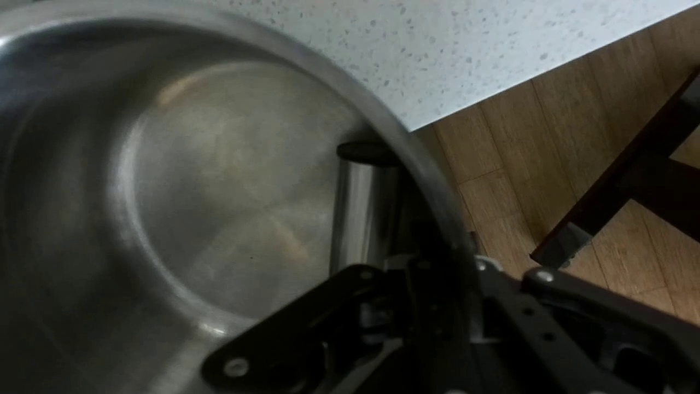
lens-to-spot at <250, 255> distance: 21.6 cm.
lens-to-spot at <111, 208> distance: 20.8 cm.
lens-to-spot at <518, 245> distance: 112.5 cm.
